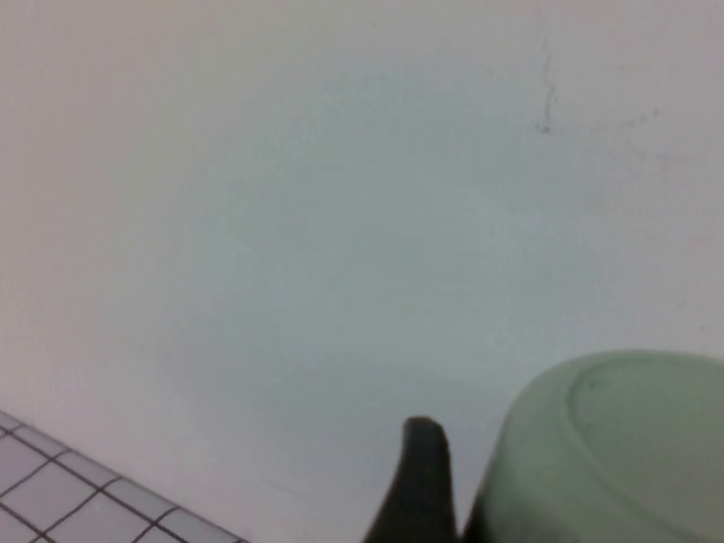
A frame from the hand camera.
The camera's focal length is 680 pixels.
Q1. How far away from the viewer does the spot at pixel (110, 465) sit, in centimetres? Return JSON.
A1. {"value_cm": 42.5}

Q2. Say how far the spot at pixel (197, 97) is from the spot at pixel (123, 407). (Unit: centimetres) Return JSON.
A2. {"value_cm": 19.6}

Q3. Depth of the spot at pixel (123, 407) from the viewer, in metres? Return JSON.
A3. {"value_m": 0.388}

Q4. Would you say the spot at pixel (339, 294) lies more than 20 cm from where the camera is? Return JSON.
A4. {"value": true}

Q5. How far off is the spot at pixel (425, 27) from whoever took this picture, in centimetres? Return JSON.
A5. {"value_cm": 21.6}

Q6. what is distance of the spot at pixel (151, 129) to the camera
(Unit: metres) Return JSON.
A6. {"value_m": 0.294}

